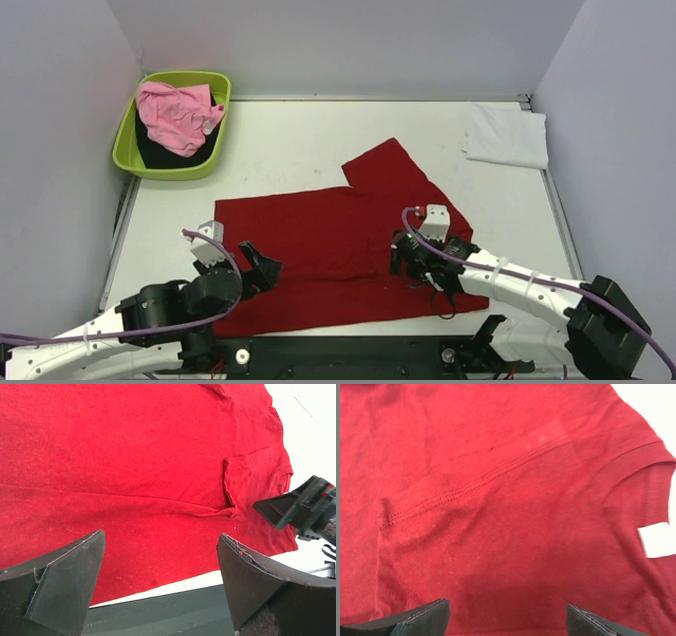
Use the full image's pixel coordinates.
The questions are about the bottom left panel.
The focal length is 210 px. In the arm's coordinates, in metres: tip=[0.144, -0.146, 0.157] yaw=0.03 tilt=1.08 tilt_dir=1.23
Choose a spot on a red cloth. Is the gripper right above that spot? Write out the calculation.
Red cloth: pixel (131, 463)
Going straight down, the gripper lands at: (101, 531)
Gap right in the picture ≈ 0.036 m
Gap up in the picture ≈ 0.097 m
Picture right, in the arm's axes = (cos(yaw), sin(yaw)) = (cos(0.03), sin(0.03)) = (1.000, 0.030)
Picture up, in the arm's axes = (-sin(yaw), cos(yaw)) = (-0.030, 1.000)
Move = gap right × picture right + gap up × picture up = 0.036 × (1.000, 0.030) + 0.097 × (-0.030, 1.000) = (0.033, 0.098) m
New position = tip + move = (0.144, -0.146) + (0.033, 0.098) = (0.177, -0.048) m
Length of the move = √(0.033² + 0.098²) = 0.103 m
Lined up (within 0.02 m)? 0.103 ≥ 0.02, so no
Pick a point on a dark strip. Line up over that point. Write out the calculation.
Dark strip: pixel (168, 612)
Going straight down, the gripper lands at: (101, 531)
Gap right in the picture ≈ 0.106 m
Gap up in the picture ≈ -0.123 m
Picture right, in the arm's axes = (cos(yaw), sin(yaw)) = (cos(0.03), sin(0.03)) = (1.000, 0.030)
Picture up, in the arm's axes = (-sin(yaw), cos(yaw)) = (-0.030, 1.000)
Move = gap right × picture right + gap up × picture up = 0.106 × (1.000, 0.030) + (-0.123) × (-0.030, 1.000) = (0.110, -0.120) m
New position = tip + move = (0.144, -0.146) + (0.110, -0.120) = (0.254, -0.266) m
Length of the move = √(0.110² + (-0.120)²) = 0.163 m
Lined up already (within 0.02 m)? 0.163 ≥ 0.02, so no
